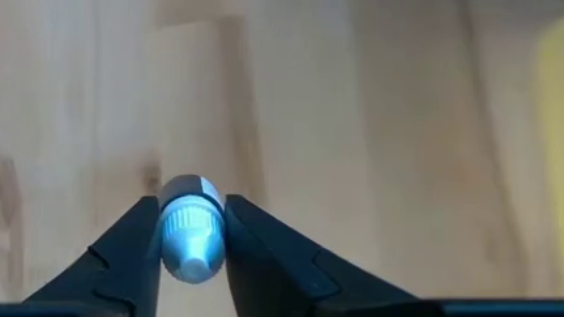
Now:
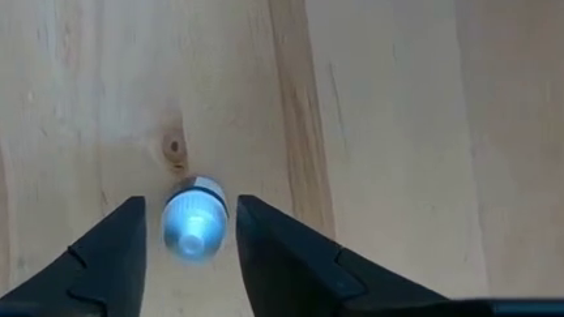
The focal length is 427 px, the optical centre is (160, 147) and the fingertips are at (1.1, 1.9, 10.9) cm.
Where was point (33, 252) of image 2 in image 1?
[43, 264]
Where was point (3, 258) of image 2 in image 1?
[17, 270]
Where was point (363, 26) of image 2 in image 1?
[295, 94]
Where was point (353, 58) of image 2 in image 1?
[287, 118]
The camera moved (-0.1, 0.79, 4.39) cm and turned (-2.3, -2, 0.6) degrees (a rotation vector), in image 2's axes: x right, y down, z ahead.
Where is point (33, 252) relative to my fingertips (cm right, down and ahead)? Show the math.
Same point in image 1: (43, 264)
Lens distortion: small
Corrected for the turn = (43, 264) rotated by (2.3, 2, -0.6) degrees = (61, 246)
Parallax in x = 61 - 33 = 28 px
Pixels from centre = 61 - 160 = -99 px
Depth = (focal length * move right - pixels from centre * move ahead) / parallax = (427 * (-0.1) - (-99) * 4.39) / 28 = (-42.7 - (-434.61)) / 28 = 391.91 / 28 = 14.0 cm
Right of the camera = (x - centre x) * depth / focal length = (33 - 160) * 14.0 / 427 = -4.2 cm
Down from the camera = (y - centre y) * depth / focal length = (252 - 147) * 14.0 / 427 = 3.4 cm
From the fingertips = (right, down, depth) - fingertips = (-4.2, 3.4, 14.0) - (1.1, 1.9, 10.9) = (-5.3, 1.5, 3.1) cm
Between the fingers? no
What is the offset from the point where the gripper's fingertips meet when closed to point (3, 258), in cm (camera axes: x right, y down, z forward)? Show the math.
Same point in image 1: (17, 270)
Lens distortion: small
Corrected for the turn = (17, 270) rotated by (2.3, 2, -0.6) degrees = (36, 252)
Parallax in x = 36 - 3 = 33 px
Pixels from centre = 36 - 160 = -124 px
Depth = (focal length * move right - pixels from centre * move ahead) / parallax = (427 * (-0.1) - (-124) * 4.39) / 33 = (-42.7 - (-544.36)) / 33 = 501.66 / 33 = 15.2 cm
Right of the camera = (x - centre x) * depth / focal length = (3 - 160) * 15.2 / 427 = -5.6 cm
Down from the camera = (y - centre y) * depth / focal length = (258 - 147) * 15.2 / 427 = 4.0 cm
From the fingertips = (right, down, depth) - fingertips = (-5.6, 4.0, 15.2) - (1.1, 1.9, 10.9) = (-6.7, 2.1, 4.3) cm
Between the fingers? no
